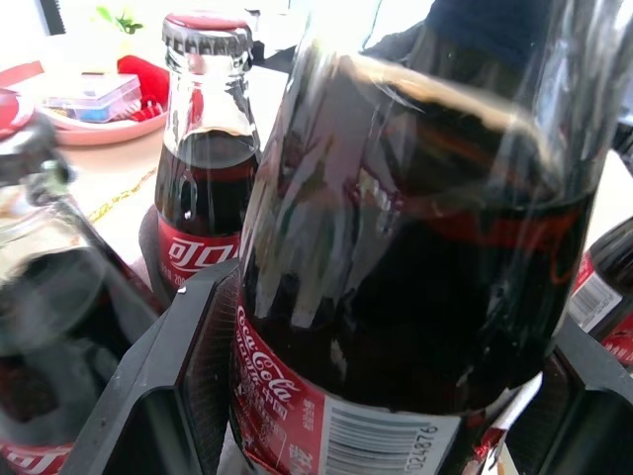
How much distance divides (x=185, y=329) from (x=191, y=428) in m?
0.016

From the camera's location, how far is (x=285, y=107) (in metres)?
0.068

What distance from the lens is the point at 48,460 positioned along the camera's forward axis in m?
0.099

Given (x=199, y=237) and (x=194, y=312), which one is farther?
(x=199, y=237)

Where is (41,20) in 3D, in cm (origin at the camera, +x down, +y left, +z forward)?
(-43.7, 54.9, 77.1)

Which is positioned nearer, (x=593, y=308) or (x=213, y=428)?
(x=213, y=428)

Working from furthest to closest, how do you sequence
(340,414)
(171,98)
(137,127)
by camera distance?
(137,127) > (171,98) > (340,414)

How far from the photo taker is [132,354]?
63mm

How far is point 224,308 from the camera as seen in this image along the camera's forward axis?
74mm

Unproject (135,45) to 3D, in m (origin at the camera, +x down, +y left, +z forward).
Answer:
(-0.233, 0.217, 0.464)

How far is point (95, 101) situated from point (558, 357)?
0.469 metres

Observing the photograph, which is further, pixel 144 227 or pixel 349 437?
pixel 144 227

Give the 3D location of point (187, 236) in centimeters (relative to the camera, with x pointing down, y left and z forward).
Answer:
(-0.1, 5.1, 15.5)

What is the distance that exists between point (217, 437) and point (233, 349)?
0.67 inches

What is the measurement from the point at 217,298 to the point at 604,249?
0.184m

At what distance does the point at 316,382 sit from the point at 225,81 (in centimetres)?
11.2

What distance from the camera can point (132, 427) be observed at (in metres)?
0.056

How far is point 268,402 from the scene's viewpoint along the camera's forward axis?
61 mm

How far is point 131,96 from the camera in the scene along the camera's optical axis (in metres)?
0.435

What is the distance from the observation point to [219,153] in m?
0.145

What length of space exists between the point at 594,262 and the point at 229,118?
174 mm

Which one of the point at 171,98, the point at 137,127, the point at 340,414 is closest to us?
the point at 340,414

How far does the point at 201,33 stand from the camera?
11.9 cm
